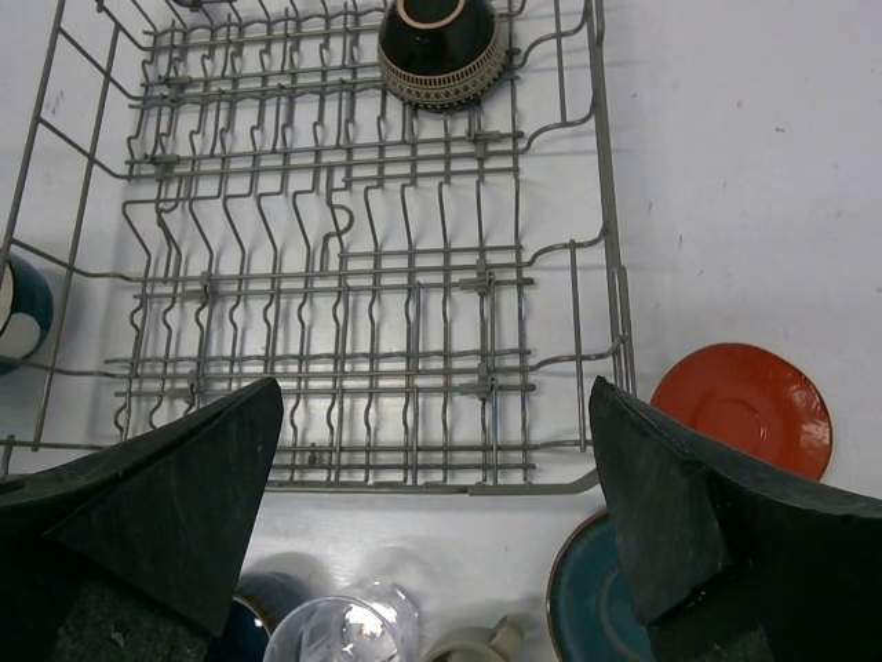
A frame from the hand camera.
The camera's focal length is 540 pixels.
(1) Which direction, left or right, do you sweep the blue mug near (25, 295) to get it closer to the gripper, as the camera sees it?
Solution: right
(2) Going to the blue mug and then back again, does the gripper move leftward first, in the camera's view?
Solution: yes
